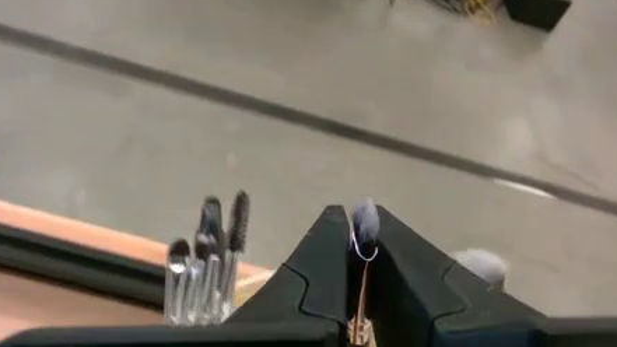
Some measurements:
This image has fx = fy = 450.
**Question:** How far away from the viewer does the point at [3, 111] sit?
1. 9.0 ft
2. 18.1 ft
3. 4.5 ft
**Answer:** 3.

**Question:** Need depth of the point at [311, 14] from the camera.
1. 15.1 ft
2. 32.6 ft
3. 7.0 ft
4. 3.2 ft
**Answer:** 3.

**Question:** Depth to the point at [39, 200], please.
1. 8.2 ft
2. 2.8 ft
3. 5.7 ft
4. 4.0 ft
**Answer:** 4.

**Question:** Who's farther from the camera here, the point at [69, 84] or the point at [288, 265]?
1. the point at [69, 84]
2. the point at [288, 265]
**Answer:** 1.

